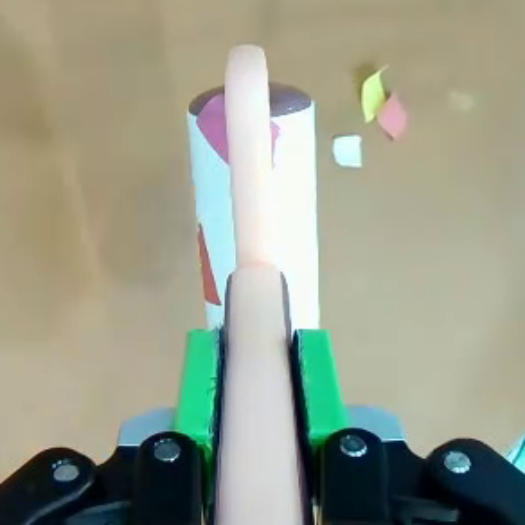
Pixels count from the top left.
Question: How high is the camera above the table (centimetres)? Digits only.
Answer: 24.3

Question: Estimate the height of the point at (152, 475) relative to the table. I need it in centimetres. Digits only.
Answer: 15.8

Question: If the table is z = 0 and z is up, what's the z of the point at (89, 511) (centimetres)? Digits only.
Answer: 15.5

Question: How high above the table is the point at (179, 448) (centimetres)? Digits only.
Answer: 15.5

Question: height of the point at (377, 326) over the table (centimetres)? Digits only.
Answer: 0.0

